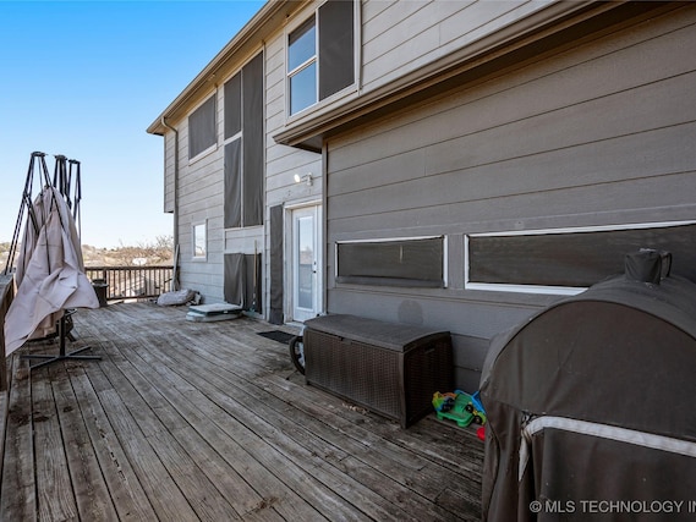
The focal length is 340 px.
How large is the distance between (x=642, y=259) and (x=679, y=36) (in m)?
1.43

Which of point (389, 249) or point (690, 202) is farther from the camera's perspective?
point (389, 249)

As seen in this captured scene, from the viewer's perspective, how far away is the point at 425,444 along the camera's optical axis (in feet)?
6.68

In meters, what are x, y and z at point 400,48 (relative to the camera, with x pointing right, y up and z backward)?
(0.53, 2.14, -3.41)

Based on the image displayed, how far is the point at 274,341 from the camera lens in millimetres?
4577

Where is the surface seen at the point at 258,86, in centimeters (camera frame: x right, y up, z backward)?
(-153, 302, -596)

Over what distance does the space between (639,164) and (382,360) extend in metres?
1.89

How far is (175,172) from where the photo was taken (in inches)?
351

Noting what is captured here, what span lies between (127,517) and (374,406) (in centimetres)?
144

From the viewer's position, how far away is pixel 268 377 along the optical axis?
3.25m

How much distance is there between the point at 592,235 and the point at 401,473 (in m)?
1.74

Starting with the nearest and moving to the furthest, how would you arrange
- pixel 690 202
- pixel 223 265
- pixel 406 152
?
pixel 690 202
pixel 406 152
pixel 223 265

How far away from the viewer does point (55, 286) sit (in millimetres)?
3347

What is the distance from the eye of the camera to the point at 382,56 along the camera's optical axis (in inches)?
142

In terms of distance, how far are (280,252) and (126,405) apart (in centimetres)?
311

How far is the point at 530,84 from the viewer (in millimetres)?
2243

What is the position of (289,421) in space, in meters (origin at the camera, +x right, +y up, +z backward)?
(-0.40, -1.11, -2.38)

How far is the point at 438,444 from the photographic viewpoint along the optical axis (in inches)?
79.9

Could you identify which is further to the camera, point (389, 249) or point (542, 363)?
point (389, 249)

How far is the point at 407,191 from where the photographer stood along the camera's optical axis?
3.00 meters

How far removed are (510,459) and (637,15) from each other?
93.2 inches

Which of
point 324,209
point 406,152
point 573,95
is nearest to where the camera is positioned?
point 573,95

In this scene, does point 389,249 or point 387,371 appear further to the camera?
point 389,249
